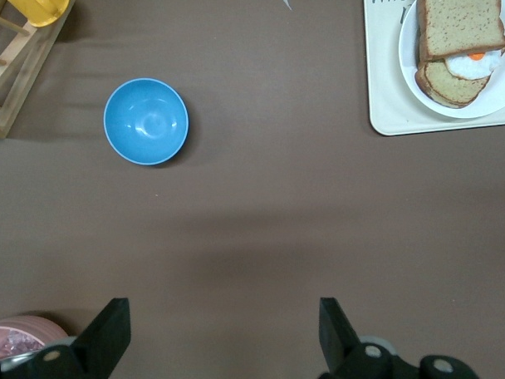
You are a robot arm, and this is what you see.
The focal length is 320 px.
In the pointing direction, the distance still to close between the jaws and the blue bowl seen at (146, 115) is 0.393 m.
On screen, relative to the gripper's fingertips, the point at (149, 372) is lower.
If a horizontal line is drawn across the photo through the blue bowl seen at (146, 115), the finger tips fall below it.
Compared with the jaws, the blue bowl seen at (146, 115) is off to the left.
